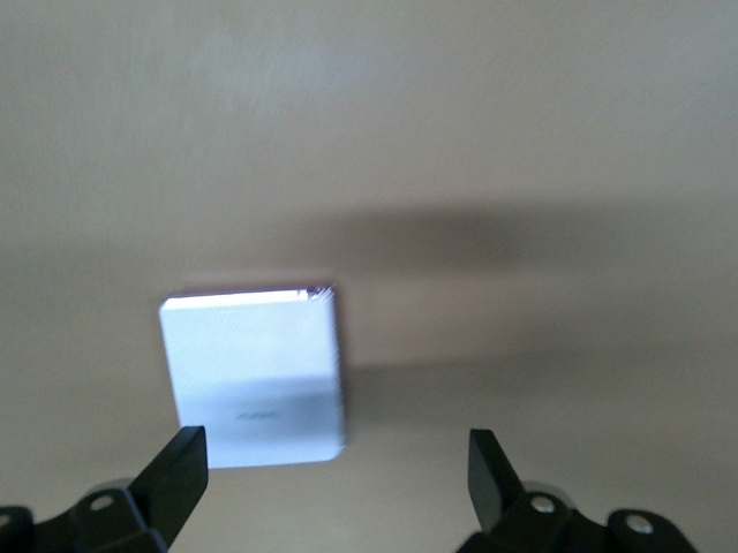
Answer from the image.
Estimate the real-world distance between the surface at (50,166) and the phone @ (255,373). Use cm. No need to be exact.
The Euclidean distance from the surface at (50,166) to the phone @ (255,373) measures 13 centimeters.
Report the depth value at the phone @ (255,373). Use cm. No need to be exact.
The phone @ (255,373) is at a depth of 21 centimeters.
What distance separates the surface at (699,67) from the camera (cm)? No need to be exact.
In this image, the depth of the surface at (699,67) is roughly 18 centimeters.
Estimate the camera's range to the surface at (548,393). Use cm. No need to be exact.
Along the camera's viewing axis, the surface at (548,393) is 22 centimeters out.
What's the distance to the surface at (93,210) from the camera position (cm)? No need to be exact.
The camera is separated from the surface at (93,210) by 20 centimeters.
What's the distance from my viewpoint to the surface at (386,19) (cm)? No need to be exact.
The camera sees the surface at (386,19) at a depth of 18 centimeters.
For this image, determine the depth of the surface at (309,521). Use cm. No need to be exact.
The surface at (309,521) appears at a camera distance of 25 centimeters.
